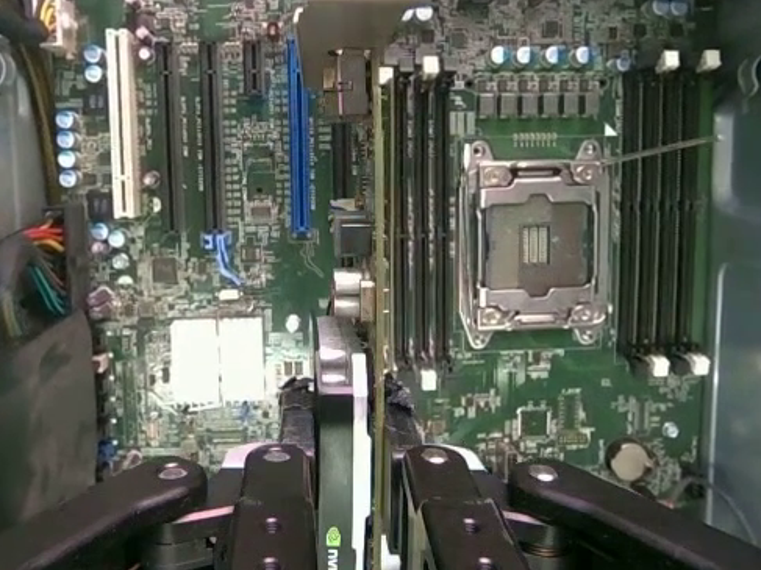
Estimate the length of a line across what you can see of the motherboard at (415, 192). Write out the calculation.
Real span: about 31.6 cm
Opposite edges: (61, 185), (706, 199)
Span in pixels = sqrt((706 - 61)^2 + (199 - 185)^2) = 645 px
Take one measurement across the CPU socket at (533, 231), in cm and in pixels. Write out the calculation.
Real span: about 8.3 cm
Opposite edges: (533, 161), (533, 328)
Span in pixels = 328 - 161 = 167 px
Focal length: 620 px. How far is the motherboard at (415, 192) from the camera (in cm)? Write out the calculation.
Depth = focal length * real span / span in pixels = 620 * 31.6 / 645 = 30.4 cm
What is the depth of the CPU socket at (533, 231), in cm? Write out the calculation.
Depth = focal length * real span / span in pixels = 620 * 8.3 / 167 = 30.8 cm
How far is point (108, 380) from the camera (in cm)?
30.2
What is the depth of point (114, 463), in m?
0.306
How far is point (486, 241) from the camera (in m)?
0.303
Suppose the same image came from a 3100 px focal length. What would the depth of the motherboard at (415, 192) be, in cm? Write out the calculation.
Depth = focal length * real span / span in pixels = 3100 * 31.6 / 645 = 151.9 cm
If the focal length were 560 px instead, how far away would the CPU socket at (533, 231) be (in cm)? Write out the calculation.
Depth = focal length * real span / span in pixels = 560 * 8.3 / 167 = 27.8 cm
